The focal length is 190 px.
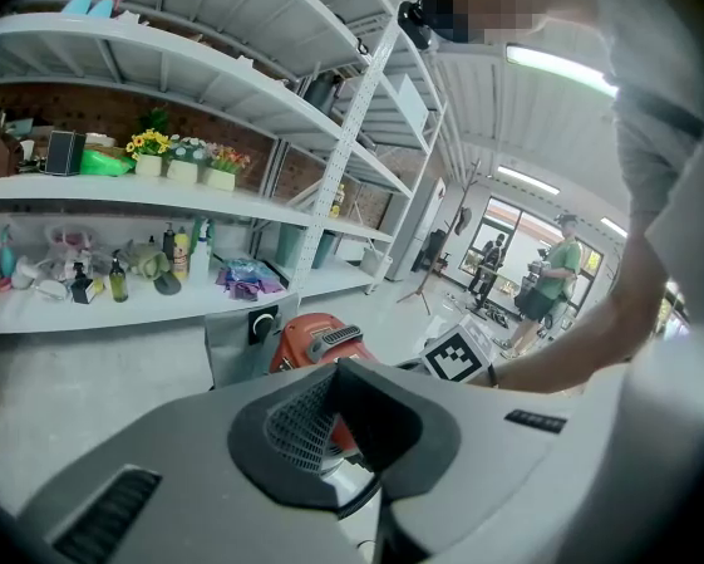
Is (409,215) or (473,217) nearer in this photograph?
(409,215)

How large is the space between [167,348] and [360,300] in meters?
1.44

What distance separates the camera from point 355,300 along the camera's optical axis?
5.571 feet

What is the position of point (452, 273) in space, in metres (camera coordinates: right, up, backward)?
(2.797, 0.224, -5.018)

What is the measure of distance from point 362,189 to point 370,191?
0.642ft

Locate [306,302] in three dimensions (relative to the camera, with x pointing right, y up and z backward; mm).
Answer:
(-328, -149, -1358)

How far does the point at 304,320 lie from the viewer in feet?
1.34

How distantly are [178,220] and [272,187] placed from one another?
645 mm

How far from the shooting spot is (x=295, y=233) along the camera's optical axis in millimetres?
1152

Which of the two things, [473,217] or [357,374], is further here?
[473,217]

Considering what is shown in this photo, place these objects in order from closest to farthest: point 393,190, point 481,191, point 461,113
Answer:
point 393,190, point 461,113, point 481,191

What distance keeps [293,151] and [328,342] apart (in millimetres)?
1440

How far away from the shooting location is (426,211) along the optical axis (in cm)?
227.5

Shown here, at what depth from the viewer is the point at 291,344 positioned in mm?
347

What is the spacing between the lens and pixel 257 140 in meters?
0.97

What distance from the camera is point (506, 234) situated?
4.28 metres

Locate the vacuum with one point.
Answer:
(314, 333)

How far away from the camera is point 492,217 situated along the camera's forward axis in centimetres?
439.1
